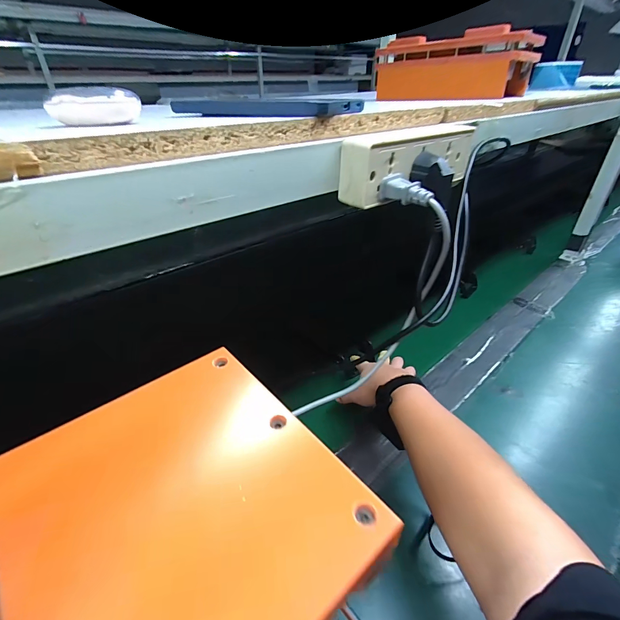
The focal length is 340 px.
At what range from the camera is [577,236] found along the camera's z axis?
1088 millimetres

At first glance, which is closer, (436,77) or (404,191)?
(404,191)

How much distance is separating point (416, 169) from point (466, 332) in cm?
58.8

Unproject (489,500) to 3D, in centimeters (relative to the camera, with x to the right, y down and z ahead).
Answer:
(15.0, 15.9, 28.4)

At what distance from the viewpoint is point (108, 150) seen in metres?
0.178

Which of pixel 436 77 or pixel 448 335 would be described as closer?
pixel 436 77

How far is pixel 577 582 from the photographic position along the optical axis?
0.721 ft

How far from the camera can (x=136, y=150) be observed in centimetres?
18.7

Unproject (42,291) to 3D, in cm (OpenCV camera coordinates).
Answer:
(-74.6, -5.1, 94.9)

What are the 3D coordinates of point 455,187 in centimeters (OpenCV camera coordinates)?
(17.2, -14.5, 40.1)

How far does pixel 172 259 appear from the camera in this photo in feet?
3.808

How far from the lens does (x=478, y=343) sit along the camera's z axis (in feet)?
2.466

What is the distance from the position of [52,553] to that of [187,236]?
116.8cm

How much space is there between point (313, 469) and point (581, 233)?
131.2 centimetres

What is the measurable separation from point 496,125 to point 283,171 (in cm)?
33.1

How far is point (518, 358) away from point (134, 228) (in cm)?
76.7

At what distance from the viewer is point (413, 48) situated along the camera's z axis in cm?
60.0

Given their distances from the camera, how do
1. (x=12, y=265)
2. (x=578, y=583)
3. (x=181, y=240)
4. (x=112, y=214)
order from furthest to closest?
(x=181, y=240) > (x=578, y=583) > (x=112, y=214) > (x=12, y=265)

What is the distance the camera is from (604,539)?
0.444 meters

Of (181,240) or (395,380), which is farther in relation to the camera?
(181,240)

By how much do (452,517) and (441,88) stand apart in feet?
2.147

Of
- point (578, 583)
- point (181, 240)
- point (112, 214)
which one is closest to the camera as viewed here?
point (112, 214)

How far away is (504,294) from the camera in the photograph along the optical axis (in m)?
0.944
